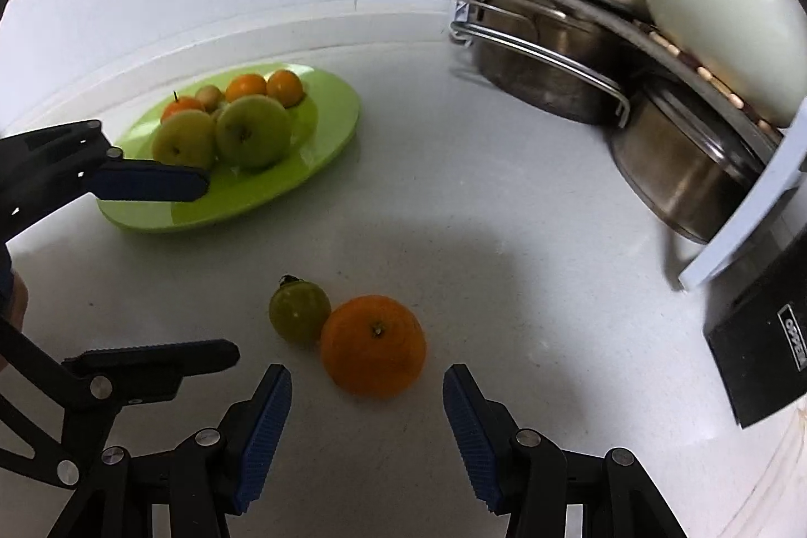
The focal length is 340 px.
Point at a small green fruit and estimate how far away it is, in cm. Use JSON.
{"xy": [300, 312], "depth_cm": 13.7}
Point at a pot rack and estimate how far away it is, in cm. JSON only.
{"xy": [550, 57], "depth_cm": 20.8}
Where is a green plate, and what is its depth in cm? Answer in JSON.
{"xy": [329, 130], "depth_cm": 21.5}
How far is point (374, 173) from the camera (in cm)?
21.7
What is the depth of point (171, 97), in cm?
26.4
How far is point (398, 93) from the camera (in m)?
0.280
